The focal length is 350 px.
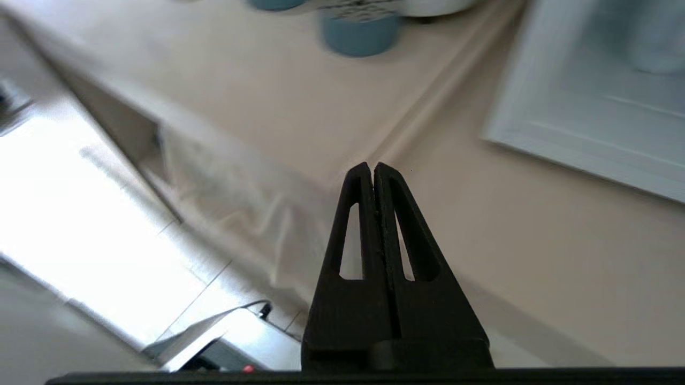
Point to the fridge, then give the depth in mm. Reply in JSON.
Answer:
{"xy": [588, 117], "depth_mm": 316}

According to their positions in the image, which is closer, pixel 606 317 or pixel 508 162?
pixel 606 317

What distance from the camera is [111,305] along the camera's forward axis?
3.997 feet

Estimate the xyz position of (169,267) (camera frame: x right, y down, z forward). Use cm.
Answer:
(-63.4, 26.7, 126.3)

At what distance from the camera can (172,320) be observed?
1175 millimetres

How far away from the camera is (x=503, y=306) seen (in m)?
0.291

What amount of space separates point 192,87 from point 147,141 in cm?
70.2

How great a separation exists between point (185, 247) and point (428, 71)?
115.2 centimetres

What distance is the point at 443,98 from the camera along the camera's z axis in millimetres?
385

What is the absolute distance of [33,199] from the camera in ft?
4.845

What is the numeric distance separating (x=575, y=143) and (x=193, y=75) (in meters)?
0.454

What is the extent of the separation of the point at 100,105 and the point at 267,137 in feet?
2.436

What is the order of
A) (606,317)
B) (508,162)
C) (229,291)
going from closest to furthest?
(606,317), (508,162), (229,291)

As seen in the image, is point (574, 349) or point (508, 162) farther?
point (508, 162)

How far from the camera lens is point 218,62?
1.581ft

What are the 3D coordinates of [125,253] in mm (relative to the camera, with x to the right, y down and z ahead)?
(-825, 223, 1310)

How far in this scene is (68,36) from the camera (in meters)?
0.542

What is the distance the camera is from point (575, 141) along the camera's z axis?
0.312 metres
